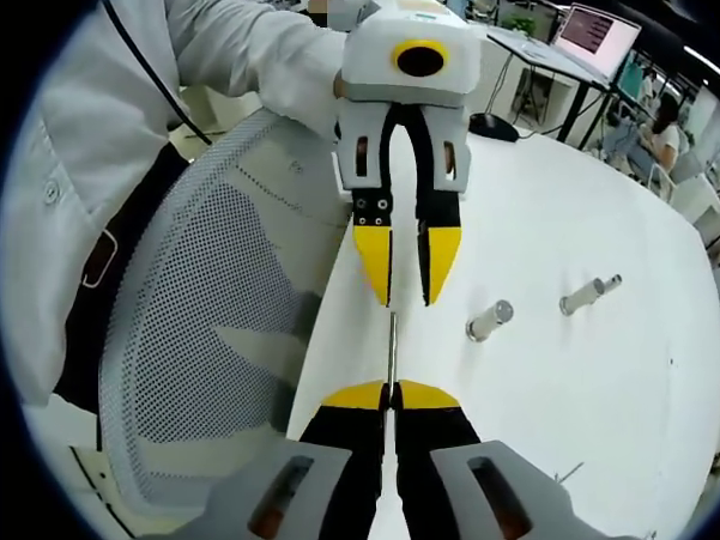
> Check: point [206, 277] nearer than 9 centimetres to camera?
No.
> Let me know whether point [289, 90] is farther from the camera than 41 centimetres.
No.
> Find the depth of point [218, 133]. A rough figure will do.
198 centimetres.
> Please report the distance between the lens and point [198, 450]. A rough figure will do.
15 centimetres.
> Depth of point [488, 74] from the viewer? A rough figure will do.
127 centimetres.
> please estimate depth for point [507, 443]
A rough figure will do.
17 centimetres.
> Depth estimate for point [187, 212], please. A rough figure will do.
17 centimetres.
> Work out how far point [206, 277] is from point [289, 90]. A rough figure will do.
18 centimetres.
